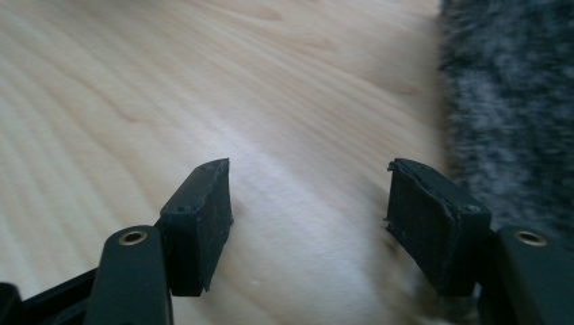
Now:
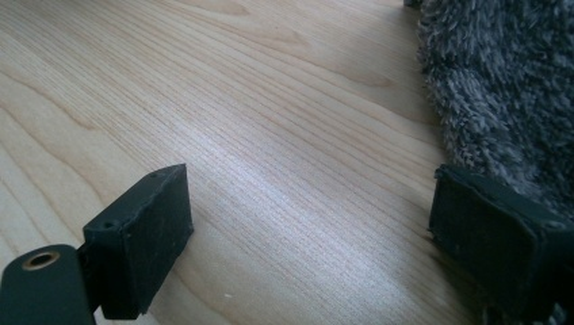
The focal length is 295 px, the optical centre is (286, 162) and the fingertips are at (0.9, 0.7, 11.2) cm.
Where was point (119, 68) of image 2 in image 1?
[160, 66]
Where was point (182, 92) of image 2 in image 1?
[217, 91]
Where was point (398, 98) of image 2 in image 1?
[423, 106]
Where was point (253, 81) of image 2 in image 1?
[284, 84]
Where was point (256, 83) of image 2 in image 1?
[287, 85]
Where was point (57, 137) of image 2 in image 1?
[103, 128]
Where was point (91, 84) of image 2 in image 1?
[134, 80]
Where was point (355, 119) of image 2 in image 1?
[380, 125]
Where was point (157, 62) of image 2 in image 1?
[195, 62]
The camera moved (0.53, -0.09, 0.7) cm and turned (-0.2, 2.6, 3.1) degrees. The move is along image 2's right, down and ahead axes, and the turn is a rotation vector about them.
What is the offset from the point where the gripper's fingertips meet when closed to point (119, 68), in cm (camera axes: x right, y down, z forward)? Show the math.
In image 1: (160, 66)
Lens distortion: small
Corrected for the turn = (160, 66) rotated by (0.2, -2.6, -3.1) degrees = (138, 70)
Disparity in x = 138 - 119 = 19 px
Pixels from centre = 138 - 286 = -148 px
Depth = (focal length * move right - pixels from centre * move ahead) / disparity = (295 * 0.53 - (-148) * 0.7) / 19 = (156.35 - (-103.6)) / 19 = 259.95 / 19 = 13.7 cm
Right of the camera = (x - centre x) * depth / focal length = (119 - 286) * 13.7 / 295 = -7.8 cm
Down from the camera = (y - centre y) * depth / focal length = (68 - 162) * 13.7 / 295 = -4.4 cm
From the fingertips = (right, down, depth) - fingertips = (-7.8, -4.4, 13.7) - (0.9, 0.7, 11.2) = (-8.7, -5.1, 2.5) cm
Would the fingertips close on that exact spot? no
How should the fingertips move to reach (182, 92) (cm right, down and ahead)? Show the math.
In image 1: (217, 91)
Lens distortion: small
Corrected for the turn = (217, 91) rotated by (0.2, -2.6, -3.1) degrees = (199, 93)
Disparity in x = 199 - 182 = 17 px
Pixels from centre = 199 - 286 = -87 px
Depth = (focal length * move right - pixels from centre * move ahead) / disparity = (295 * 0.53 - (-87) * 0.7) / 17 = (156.35 - (-60.9)) / 17 = 217.25 / 17 = 12.8 cm
Right of the camera = (x - centre x) * depth / focal length = (182 - 286) * 12.8 / 295 = -4.5 cm
Down from the camera = (y - centre y) * depth / focal length = (92 - 162) * 12.8 / 295 = -3.0 cm
From the fingertips = (right, down, depth) - fingertips = (-4.5, -3.0, 12.8) - (0.9, 0.7, 11.2) = (-5.4, -3.7, 1.6) cm
Would the fingertips close on that exact spot? no
